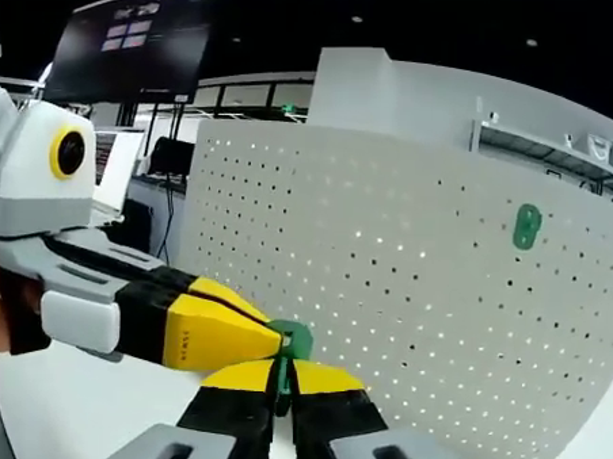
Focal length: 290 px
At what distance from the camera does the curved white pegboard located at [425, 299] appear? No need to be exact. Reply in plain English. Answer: The curved white pegboard located at [425, 299] is at a depth of 28 centimeters.
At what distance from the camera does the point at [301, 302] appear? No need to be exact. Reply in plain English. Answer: The point at [301, 302] is at a depth of 36 centimeters.
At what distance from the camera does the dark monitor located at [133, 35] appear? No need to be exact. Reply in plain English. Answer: The dark monitor located at [133, 35] is at a depth of 50 centimeters.
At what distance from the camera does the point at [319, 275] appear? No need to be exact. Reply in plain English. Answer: The point at [319, 275] is at a depth of 35 centimeters.
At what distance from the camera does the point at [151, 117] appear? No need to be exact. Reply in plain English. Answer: The point at [151, 117] is at a depth of 503 centimeters.
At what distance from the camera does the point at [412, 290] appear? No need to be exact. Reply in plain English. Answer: The point at [412, 290] is at a depth of 29 centimeters.
